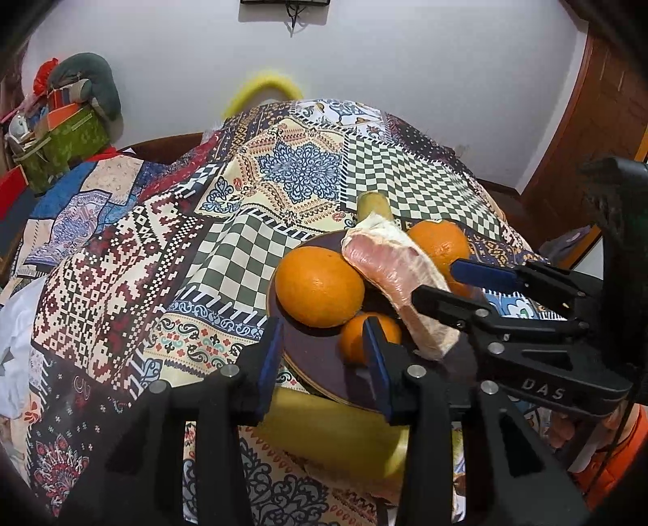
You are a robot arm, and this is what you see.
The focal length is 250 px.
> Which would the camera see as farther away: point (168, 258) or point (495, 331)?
point (168, 258)
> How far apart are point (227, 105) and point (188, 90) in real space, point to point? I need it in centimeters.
24.3
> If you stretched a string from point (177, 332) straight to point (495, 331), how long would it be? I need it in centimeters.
17.7
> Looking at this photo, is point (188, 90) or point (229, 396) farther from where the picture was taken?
point (188, 90)
